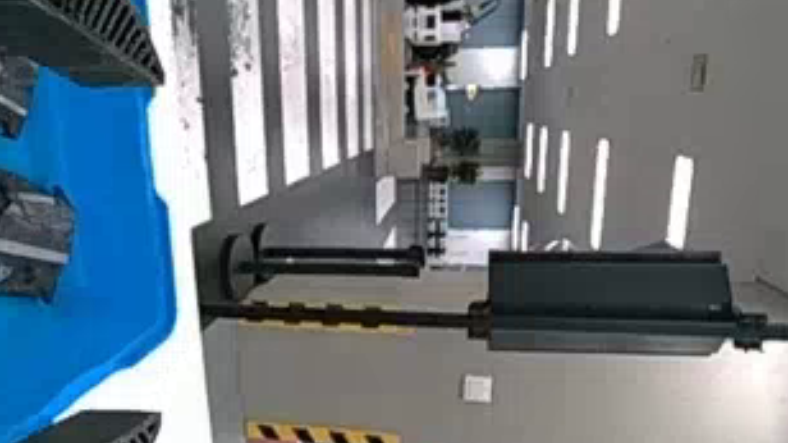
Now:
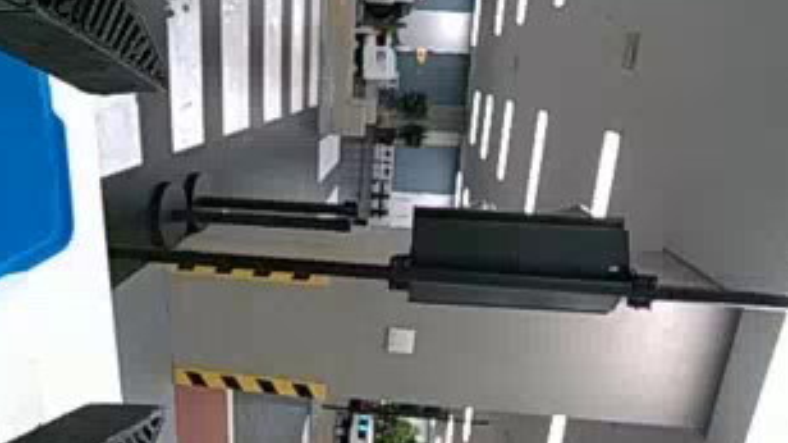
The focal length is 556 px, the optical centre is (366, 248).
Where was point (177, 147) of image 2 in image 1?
[243, 200]
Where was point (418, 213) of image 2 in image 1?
[493, 257]
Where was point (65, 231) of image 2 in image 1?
[170, 319]
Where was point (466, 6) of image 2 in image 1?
[513, 41]
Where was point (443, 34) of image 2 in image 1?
[491, 70]
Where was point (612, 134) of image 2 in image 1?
[684, 160]
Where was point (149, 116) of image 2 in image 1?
[217, 172]
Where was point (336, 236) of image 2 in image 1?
[405, 283]
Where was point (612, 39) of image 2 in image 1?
[676, 62]
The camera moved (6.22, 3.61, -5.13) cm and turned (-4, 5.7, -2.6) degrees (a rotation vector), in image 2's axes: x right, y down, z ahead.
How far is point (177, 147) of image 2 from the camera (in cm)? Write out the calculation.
In image 1: (243, 200)
Lens distortion: small
Corrected for the turn = (243, 200) rotated by (4, -5.7, 2.6) degrees = (185, 152)
Shift in x = 185 - 177 = 8 px, too small to triangulate
Depth by eye: about 273.8 cm
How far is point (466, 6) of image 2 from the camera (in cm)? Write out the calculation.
In image 1: (513, 41)
Lens distortion: small
Corrected for the turn = (513, 41) rotated by (4, -5.7, 2.6) degrees = (469, 6)
Shift in x = 469 - 466 = 3 px, too small to triangulate
Depth by eye: about 1185.8 cm
